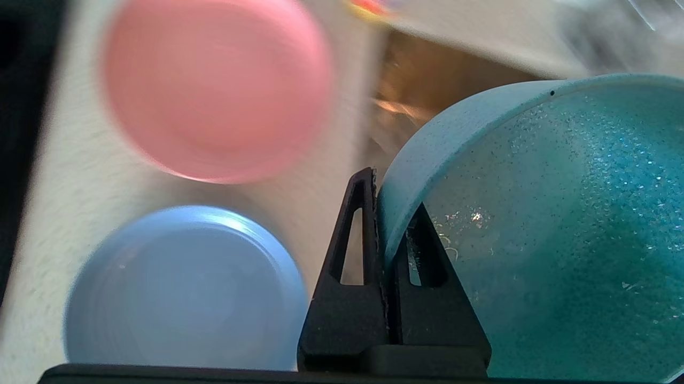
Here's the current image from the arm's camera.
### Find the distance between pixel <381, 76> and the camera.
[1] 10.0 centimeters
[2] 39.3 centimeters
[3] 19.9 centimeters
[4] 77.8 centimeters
2

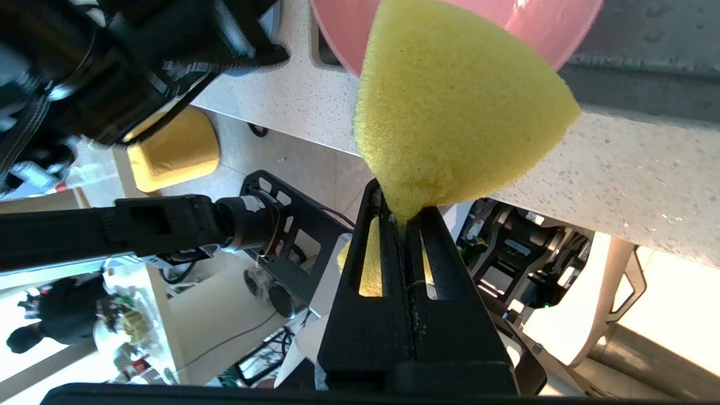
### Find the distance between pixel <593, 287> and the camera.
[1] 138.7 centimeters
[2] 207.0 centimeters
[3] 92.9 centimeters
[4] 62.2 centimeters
3

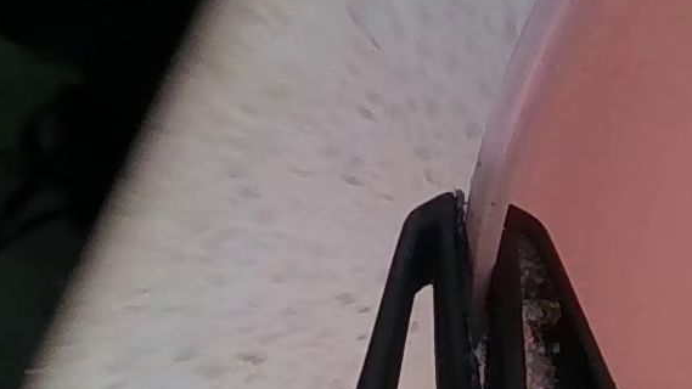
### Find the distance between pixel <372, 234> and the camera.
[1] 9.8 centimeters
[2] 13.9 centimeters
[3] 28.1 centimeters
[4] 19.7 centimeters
4

